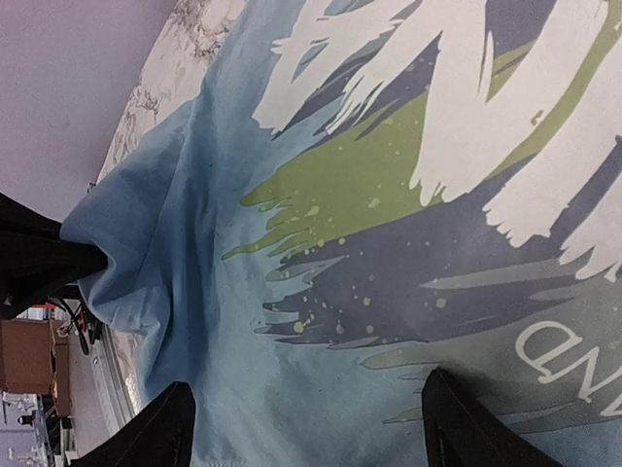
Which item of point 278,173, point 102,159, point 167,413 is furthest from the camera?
point 102,159

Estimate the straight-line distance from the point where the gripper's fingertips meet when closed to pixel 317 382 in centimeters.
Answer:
3.4

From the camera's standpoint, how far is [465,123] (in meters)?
0.100

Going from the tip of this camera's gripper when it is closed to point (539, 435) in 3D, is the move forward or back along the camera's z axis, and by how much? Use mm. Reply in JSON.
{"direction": "back", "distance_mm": 27}

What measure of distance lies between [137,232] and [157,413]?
12.6 centimetres

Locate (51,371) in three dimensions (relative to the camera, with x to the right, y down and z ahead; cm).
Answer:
(-62.1, 34.7, 61.8)

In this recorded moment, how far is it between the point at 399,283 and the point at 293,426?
0.262ft

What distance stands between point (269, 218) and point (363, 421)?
0.100 m

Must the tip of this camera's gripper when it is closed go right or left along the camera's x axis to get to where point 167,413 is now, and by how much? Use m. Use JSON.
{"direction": "left", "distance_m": 0.037}

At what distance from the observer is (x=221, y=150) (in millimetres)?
202

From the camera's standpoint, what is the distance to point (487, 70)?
3.76 inches

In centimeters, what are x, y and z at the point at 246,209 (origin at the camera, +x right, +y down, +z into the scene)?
(-3.0, -1.1, 17.5)

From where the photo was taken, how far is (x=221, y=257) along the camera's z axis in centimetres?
18.5

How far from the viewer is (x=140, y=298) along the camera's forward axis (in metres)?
0.174

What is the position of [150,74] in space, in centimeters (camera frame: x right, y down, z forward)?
(-20.6, -21.1, 38.8)

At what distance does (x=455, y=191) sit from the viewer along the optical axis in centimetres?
10.0

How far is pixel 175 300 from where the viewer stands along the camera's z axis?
0.186 meters

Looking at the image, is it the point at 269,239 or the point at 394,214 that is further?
the point at 269,239

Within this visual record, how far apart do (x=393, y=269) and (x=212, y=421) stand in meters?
0.142

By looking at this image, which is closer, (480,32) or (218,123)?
(480,32)

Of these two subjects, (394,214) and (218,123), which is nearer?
(394,214)

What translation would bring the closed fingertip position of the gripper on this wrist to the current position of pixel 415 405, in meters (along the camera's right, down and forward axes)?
(0.036, 0.006, 0.003)

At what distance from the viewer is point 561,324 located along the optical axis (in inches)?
2.79

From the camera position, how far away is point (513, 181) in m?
0.087

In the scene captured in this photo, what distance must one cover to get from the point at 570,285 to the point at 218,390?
6.83 inches

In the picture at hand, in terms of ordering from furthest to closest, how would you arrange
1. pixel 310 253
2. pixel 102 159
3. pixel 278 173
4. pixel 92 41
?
pixel 102 159 > pixel 92 41 > pixel 278 173 > pixel 310 253

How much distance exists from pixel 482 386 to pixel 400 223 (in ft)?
0.200
